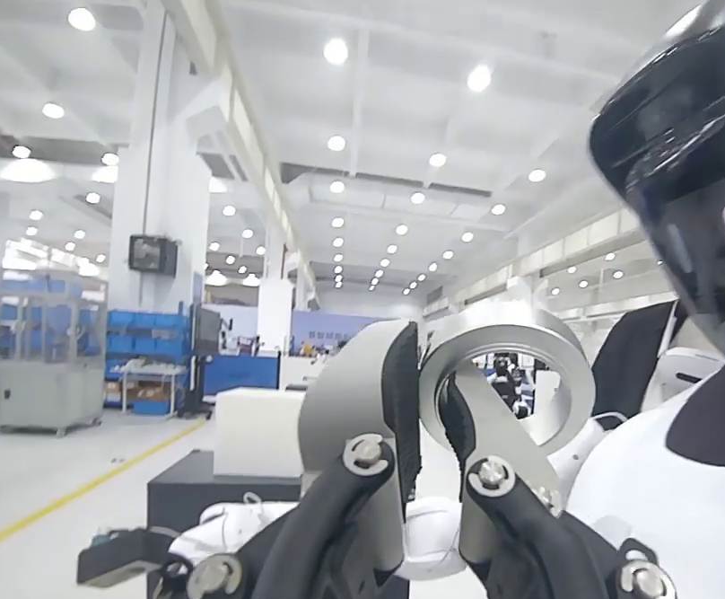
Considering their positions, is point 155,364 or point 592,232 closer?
point 155,364

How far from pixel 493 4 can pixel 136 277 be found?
547.6cm

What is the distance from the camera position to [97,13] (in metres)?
5.50

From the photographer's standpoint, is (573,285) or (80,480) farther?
(573,285)

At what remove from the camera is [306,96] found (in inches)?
258.97

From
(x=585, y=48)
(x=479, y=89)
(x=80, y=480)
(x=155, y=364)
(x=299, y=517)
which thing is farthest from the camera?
(x=155, y=364)

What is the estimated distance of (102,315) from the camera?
5.98 m

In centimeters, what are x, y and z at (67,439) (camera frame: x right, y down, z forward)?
(-336.8, 159.2, 510.3)

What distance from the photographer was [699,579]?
179 mm

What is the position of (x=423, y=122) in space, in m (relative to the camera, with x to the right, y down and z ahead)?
(0.901, -2.581, 6.626)

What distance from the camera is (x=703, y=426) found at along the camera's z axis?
24.8 cm

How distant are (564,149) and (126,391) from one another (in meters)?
7.37

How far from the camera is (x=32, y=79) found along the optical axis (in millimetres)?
6315

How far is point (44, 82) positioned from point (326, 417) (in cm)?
800.3

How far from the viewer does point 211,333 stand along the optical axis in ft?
22.77

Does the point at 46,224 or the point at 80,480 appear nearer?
the point at 80,480

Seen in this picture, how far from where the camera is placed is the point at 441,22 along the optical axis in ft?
16.34

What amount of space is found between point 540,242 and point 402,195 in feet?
9.29

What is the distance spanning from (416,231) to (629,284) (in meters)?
4.03

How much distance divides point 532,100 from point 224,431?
6112mm

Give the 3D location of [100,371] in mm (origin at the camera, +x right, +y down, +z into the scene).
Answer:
(-3368, 931, 5873)

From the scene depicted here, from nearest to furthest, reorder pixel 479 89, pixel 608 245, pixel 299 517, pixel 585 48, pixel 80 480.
pixel 299 517 < pixel 80 480 < pixel 585 48 < pixel 479 89 < pixel 608 245

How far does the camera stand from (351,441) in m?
0.08
